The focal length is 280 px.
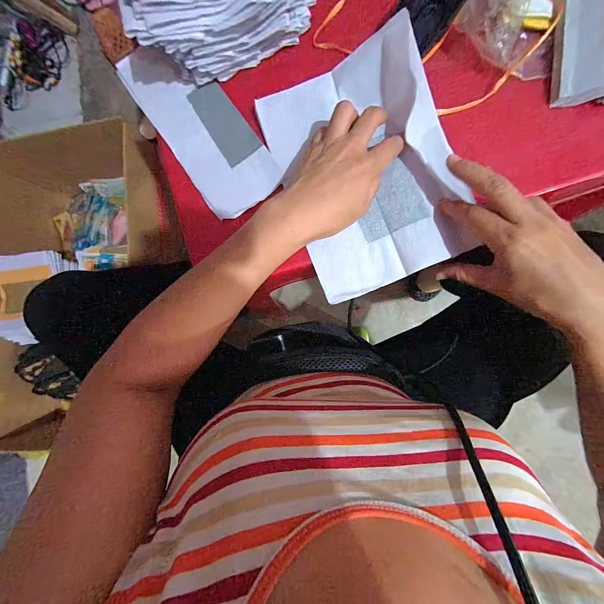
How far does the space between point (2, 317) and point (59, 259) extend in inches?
6.77

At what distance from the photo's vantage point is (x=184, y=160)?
0.321 meters

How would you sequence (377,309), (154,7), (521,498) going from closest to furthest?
(521,498) → (154,7) → (377,309)

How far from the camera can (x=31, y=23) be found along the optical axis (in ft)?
2.930

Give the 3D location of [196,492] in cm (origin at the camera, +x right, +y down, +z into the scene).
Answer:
(-6.0, 10.9, 16.1)

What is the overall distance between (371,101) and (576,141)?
0.237 meters

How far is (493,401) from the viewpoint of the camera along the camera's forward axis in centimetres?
35.8

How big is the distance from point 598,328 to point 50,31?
1.547 m

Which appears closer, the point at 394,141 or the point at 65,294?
the point at 394,141

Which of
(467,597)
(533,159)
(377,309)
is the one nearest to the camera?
(467,597)

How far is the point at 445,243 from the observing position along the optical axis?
283 mm

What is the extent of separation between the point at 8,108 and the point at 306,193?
130.4cm

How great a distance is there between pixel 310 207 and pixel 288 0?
0.675 ft

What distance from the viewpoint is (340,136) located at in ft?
0.852

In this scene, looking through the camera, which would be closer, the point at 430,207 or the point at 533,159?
the point at 430,207

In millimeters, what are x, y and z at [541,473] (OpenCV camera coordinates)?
(614, 441, 719)

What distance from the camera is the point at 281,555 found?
0.132 m

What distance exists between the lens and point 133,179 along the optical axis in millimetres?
592

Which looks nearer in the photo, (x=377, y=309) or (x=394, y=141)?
(x=394, y=141)

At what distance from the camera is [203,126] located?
0.323 meters

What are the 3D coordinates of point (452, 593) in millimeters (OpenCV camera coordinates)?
(68, 132, 127)

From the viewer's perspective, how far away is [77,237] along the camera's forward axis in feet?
2.672

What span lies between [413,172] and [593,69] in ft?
0.569
